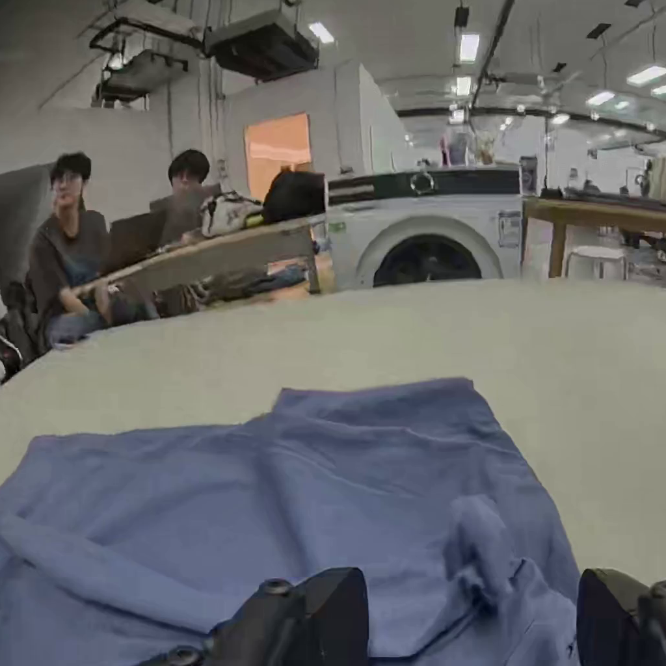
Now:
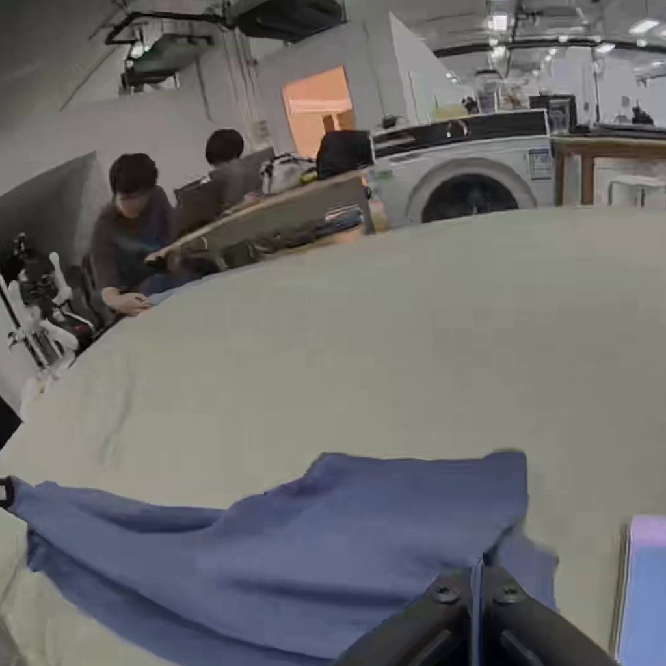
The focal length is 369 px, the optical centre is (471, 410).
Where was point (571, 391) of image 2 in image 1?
hidden
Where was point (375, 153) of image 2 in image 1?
[329, 200]
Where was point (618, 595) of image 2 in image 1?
out of view
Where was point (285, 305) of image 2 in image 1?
[194, 386]
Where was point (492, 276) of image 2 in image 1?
[478, 373]
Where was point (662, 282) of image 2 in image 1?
out of view
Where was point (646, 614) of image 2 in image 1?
out of view
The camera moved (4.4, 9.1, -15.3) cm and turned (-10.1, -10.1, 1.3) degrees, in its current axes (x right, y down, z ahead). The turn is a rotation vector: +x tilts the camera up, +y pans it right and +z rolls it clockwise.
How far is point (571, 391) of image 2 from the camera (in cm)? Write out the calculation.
In image 1: hidden, so can't triangulate
Depth ~ 31.8 cm
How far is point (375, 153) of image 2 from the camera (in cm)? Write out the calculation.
In image 1: (329, 200)
Lens distortion: too large to triangulate
Depth ~ 102.3 cm
